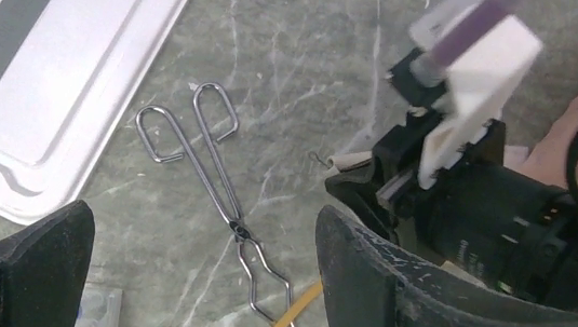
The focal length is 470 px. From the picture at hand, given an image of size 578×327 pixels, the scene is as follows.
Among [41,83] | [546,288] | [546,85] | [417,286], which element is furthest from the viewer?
[546,85]

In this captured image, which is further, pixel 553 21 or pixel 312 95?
pixel 553 21

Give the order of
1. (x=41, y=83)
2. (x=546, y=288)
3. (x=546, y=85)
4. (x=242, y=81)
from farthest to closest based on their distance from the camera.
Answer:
(x=546, y=85)
(x=242, y=81)
(x=41, y=83)
(x=546, y=288)

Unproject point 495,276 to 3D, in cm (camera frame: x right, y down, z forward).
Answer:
(9.4, 5.3, 23.1)

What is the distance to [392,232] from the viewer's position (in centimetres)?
25.5

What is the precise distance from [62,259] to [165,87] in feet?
0.887

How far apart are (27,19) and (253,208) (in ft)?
0.754

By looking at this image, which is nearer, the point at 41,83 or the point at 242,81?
the point at 41,83

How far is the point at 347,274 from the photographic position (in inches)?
4.54

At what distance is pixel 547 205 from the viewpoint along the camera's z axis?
0.224 m

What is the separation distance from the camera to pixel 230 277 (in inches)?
13.89

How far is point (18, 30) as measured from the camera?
13.06 inches

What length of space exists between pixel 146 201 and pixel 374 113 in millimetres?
203

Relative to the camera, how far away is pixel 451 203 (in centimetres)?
24.1

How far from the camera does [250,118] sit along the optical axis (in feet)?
1.247

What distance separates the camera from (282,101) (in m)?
0.389

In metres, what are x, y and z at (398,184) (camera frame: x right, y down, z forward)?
(0.051, 0.010, 0.231)

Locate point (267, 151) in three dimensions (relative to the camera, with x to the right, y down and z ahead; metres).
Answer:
(-0.019, -0.010, 0.379)

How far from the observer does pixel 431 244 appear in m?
0.255

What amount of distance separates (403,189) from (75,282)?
0.157 meters

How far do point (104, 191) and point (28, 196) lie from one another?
0.054 m

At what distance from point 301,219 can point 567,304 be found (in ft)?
0.646

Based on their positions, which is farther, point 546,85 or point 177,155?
point 546,85
